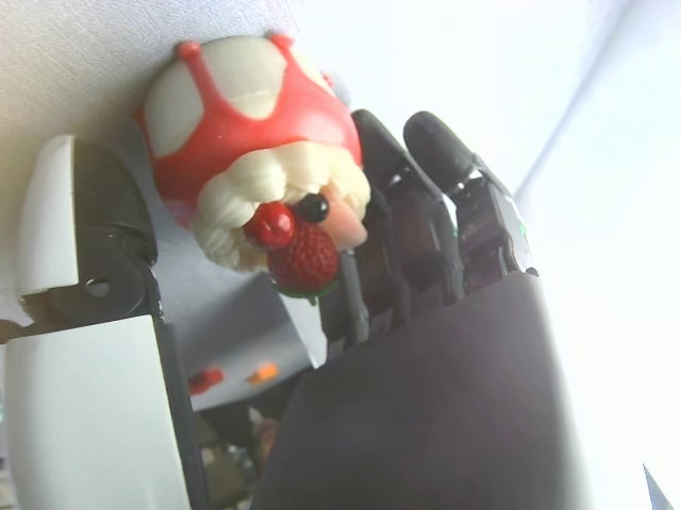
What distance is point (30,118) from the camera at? It's roughly 3.6 inches from the lens.
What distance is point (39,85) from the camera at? It's roughly 3.4 inches from the lens.
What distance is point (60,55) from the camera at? It's roughly 3.3 inches from the lens.
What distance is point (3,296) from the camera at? It's roughly 5.5 inches from the lens.
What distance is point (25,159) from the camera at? It's roughly 3.9 inches from the lens.
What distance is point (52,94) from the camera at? It's roughly 3.5 inches from the lens.
